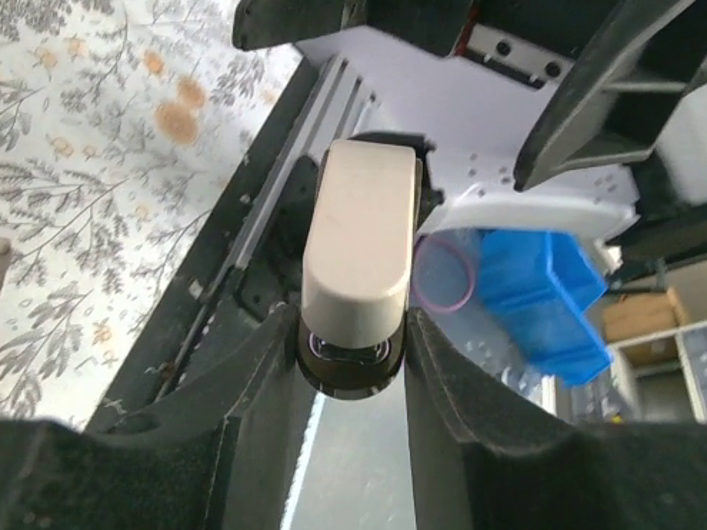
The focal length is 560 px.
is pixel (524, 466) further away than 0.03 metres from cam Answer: yes
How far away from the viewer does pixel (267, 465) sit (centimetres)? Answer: About 9.2 centimetres from the camera.
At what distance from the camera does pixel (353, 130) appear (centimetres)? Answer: 67.3 centimetres, roughly.
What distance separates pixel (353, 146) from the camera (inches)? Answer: Close to 5.5 inches.
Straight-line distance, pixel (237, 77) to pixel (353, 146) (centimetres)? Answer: That's roughly 44.3 centimetres.
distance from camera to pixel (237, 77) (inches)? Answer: Estimated at 21.3 inches.
